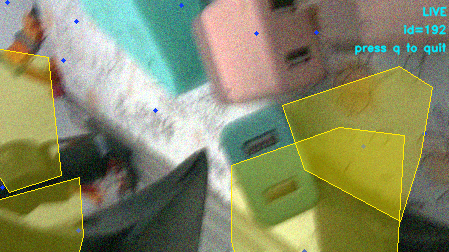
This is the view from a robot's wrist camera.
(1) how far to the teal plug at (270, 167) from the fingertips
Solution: roughly 0.8 inches
